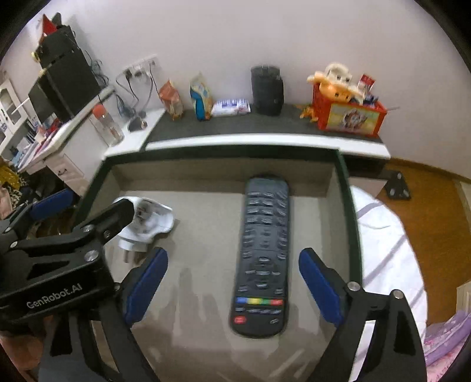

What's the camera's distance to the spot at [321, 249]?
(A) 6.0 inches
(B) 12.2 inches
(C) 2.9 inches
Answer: A
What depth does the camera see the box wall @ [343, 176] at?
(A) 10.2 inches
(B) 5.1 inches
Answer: B
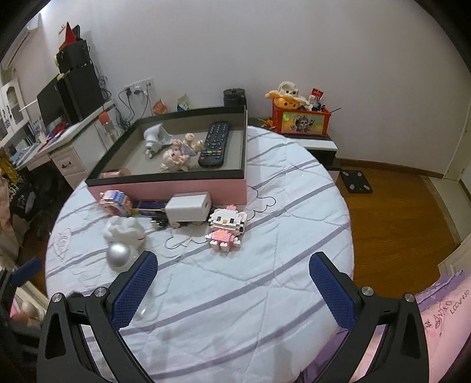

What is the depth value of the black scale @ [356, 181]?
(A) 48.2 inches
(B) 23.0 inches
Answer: A
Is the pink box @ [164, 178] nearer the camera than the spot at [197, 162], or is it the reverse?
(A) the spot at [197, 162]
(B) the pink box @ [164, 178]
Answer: B
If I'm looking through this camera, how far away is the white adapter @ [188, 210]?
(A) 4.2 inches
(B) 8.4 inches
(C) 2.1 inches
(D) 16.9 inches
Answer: B
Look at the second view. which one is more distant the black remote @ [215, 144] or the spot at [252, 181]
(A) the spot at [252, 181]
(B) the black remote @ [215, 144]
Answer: B
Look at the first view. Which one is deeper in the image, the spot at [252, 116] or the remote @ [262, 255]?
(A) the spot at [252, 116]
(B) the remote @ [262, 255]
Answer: A
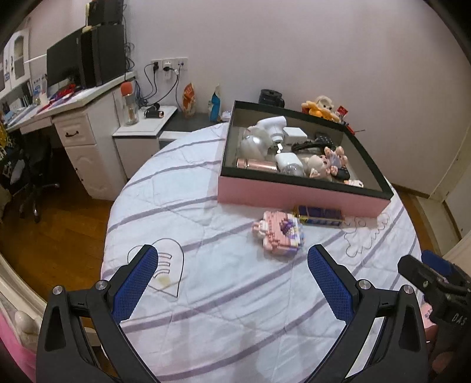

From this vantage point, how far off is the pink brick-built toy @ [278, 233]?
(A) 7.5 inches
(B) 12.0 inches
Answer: A
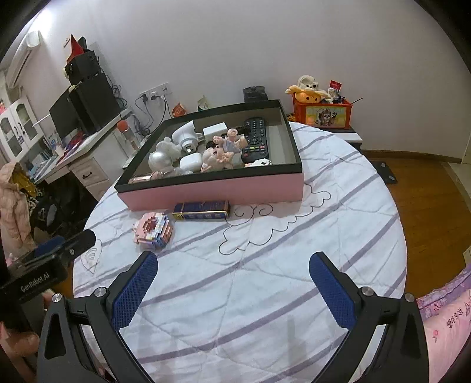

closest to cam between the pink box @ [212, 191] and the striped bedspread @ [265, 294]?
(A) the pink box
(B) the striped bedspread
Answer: B
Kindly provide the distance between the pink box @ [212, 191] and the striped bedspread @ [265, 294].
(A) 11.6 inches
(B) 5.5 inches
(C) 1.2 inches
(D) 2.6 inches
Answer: B
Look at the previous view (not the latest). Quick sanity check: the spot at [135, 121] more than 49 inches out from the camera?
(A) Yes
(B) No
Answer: B
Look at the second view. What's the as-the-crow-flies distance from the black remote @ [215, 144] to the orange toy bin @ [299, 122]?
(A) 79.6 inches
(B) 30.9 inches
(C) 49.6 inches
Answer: B
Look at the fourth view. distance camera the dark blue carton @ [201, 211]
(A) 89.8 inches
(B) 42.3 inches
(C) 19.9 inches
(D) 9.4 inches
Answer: D
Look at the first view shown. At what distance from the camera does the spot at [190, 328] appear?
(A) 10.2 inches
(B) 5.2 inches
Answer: B
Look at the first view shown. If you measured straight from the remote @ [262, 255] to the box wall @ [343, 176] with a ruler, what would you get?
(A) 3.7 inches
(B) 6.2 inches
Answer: A
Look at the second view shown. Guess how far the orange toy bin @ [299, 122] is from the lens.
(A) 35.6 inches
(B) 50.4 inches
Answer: A
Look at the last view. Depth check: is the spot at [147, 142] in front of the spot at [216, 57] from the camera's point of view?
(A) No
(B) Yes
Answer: B
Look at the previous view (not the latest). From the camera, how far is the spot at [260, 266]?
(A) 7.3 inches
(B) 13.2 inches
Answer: A
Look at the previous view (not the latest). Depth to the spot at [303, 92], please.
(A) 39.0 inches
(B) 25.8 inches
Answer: A
